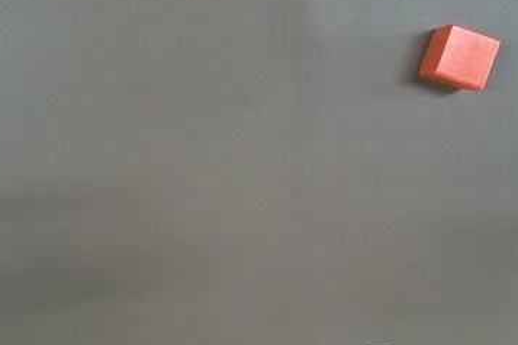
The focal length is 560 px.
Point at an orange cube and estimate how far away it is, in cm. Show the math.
Location: (459, 54)
Edges: (428, 45), (490, 68)
Size in pixels = √((490 - 428)² + (68 - 45)²) = 66 px
Real size ≈ 6.1 cm
Depth = focal length · real size / size in pixels = 560 · 6.1 / 66 = 51.8 cm
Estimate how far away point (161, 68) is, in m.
0.561
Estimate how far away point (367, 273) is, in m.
0.590
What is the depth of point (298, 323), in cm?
59.7
